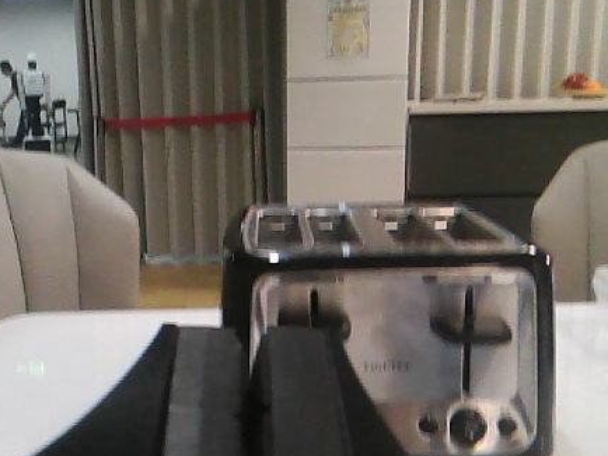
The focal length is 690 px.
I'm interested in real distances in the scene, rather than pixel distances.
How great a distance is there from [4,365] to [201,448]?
0.752m

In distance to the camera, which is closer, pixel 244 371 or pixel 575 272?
pixel 244 371

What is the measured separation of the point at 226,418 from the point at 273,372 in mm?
13

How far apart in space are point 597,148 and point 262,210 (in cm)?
131.3

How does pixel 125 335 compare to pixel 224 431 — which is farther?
pixel 125 335

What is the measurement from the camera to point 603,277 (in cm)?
83.1

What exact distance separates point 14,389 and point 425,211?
455 mm

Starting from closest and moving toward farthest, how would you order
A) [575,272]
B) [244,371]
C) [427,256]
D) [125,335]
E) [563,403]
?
[244,371], [427,256], [563,403], [125,335], [575,272]

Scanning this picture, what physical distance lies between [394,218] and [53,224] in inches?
44.47

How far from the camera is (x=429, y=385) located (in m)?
0.536

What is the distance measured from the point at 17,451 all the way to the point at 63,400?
0.329 feet

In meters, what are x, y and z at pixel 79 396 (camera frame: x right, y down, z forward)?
(-0.225, 0.169, 0.676)

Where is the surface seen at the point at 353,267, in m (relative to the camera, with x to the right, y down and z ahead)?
(0.037, 0.030, 0.515)

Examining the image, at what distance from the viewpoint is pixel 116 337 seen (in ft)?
2.760

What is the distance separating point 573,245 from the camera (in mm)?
1718

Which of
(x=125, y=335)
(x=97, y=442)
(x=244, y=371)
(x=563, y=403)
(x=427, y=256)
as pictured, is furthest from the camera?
(x=125, y=335)

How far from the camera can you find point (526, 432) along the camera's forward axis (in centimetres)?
53.8

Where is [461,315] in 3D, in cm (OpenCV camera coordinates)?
(11.7, 6.5, 52.5)

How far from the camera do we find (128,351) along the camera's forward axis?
0.795 m

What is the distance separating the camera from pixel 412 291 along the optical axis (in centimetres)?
52.0

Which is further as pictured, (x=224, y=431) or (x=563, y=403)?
(x=563, y=403)

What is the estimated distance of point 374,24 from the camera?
3.370 metres

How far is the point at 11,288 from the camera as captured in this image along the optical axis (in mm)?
1479
